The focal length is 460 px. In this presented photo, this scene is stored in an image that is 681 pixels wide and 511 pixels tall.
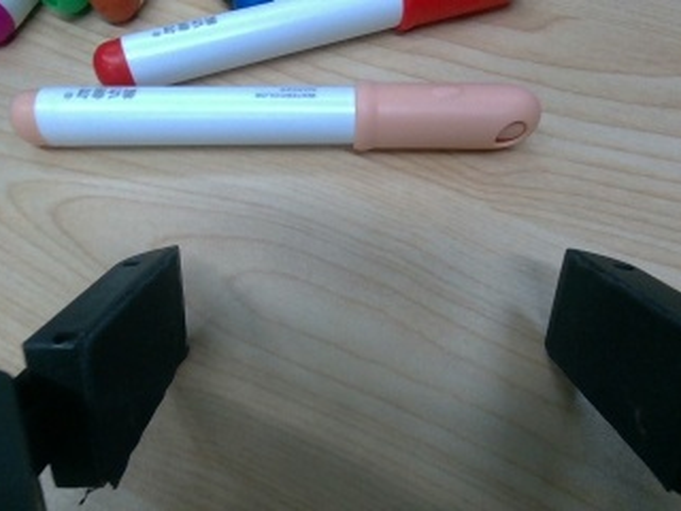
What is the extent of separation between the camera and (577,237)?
116 mm

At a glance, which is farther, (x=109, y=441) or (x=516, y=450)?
(x=516, y=450)

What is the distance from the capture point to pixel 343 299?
0.107 metres

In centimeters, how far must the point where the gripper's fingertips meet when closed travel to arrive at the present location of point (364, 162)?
3.4

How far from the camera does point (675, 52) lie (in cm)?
14.9

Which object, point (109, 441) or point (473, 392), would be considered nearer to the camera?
point (109, 441)

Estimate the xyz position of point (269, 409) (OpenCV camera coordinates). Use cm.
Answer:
(-1.5, 3.2, 9.6)

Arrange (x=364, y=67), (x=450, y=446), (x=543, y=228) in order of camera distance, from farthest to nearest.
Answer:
(x=364, y=67) → (x=543, y=228) → (x=450, y=446)

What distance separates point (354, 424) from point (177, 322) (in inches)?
1.62

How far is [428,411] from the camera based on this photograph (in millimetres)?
97

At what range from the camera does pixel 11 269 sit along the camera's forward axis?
0.108m

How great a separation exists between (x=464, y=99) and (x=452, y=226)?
0.031 m

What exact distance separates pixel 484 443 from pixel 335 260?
51 mm

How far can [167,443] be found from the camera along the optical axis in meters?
0.092

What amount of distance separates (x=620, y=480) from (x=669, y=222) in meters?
0.065

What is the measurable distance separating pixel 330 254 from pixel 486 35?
0.309 feet

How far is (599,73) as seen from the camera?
0.472 feet

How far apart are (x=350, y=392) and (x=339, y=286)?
0.024 meters

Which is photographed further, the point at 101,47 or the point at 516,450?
the point at 101,47

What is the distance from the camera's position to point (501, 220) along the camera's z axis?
0.387 feet

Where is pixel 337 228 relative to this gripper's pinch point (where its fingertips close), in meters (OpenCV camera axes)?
(-0.005, -0.013, 0.003)

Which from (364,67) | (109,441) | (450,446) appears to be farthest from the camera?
(364,67)

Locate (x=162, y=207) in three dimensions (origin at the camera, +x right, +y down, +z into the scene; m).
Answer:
(-0.046, -0.012, 0.117)

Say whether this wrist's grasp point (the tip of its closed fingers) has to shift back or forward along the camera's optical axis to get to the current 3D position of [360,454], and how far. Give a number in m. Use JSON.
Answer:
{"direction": "back", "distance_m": 0.020}

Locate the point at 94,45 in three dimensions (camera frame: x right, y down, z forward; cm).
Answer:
(-7.9, -6.7, 14.4)

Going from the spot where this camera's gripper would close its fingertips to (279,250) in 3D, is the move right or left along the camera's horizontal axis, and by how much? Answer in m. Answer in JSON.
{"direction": "left", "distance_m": 0.019}

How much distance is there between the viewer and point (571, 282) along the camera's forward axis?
0.278ft
